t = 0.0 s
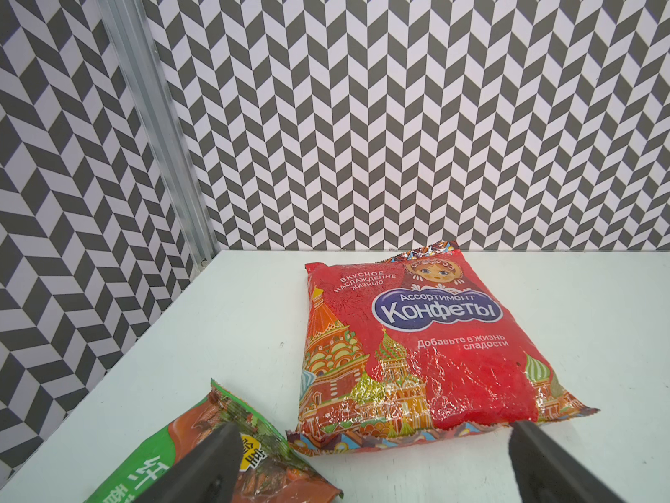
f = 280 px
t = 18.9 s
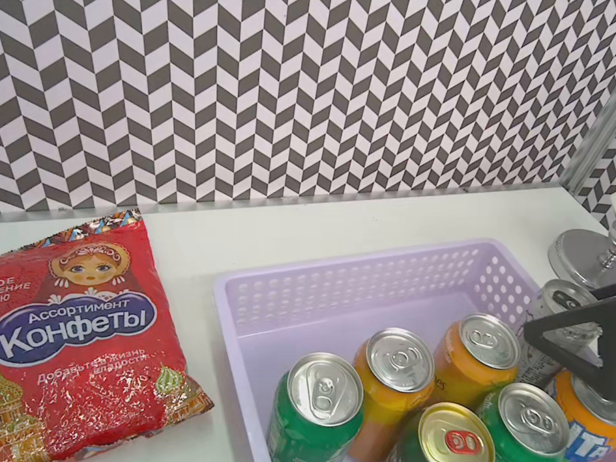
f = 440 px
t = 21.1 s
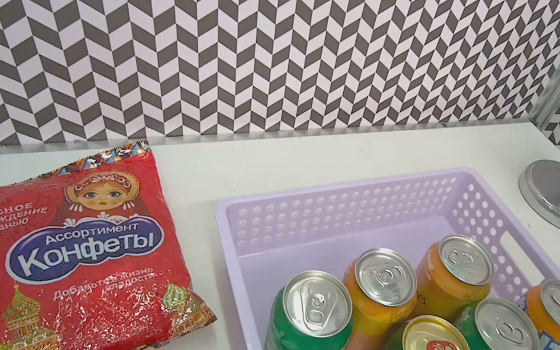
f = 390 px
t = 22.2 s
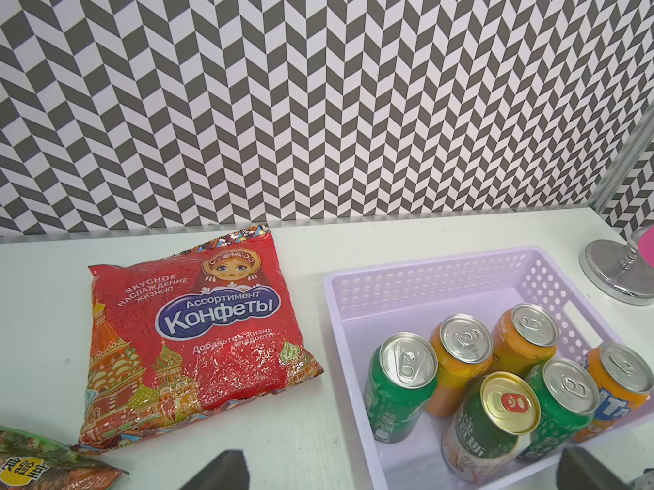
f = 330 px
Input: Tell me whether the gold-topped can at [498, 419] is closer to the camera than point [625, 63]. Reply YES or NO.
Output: YES
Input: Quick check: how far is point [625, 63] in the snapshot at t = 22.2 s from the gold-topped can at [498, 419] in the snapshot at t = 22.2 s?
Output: 67.3 centimeters
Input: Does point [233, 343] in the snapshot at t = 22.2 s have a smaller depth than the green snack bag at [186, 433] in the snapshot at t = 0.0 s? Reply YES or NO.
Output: NO
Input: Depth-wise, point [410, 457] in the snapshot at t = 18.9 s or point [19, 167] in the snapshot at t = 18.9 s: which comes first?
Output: point [410, 457] in the snapshot at t = 18.9 s
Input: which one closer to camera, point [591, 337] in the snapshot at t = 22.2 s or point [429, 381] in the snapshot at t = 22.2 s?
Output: point [429, 381] in the snapshot at t = 22.2 s
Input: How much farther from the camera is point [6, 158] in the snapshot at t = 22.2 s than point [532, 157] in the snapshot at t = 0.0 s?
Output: 9.8 centimeters
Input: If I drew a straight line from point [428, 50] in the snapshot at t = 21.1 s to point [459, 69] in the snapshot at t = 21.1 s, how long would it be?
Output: 9.0 centimeters
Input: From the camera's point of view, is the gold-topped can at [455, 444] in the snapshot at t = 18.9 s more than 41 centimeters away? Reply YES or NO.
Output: NO
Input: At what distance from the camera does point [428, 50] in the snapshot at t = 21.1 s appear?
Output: 64.2 centimeters
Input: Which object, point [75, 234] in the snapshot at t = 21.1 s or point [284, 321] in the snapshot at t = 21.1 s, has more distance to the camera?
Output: point [75, 234] in the snapshot at t = 21.1 s
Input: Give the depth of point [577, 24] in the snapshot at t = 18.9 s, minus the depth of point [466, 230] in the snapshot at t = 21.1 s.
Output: 14.2 centimeters
